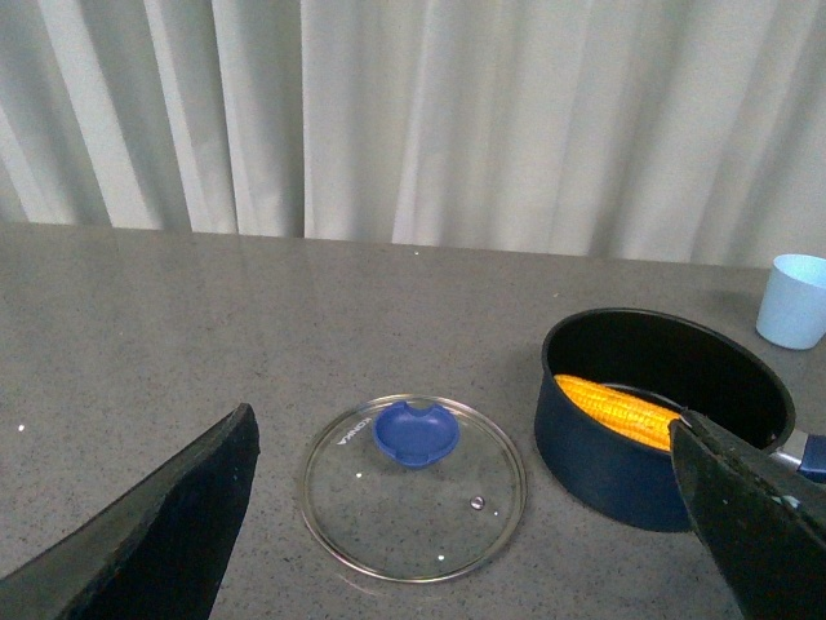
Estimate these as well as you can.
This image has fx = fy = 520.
To slip past the corn without contact, should the gripper travel along the left or right part of the frame? Answer in JSON. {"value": "left"}
Project the centers of the lid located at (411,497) and the corn onto the image's horizontal axis. Which end of the resulting interval, right or left, comes from the corn? Answer in JSON. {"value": "right"}
To put the pot located at (669,361) at the image centre by sliding the object itself, should it move left or right? Answer in JSON. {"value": "left"}
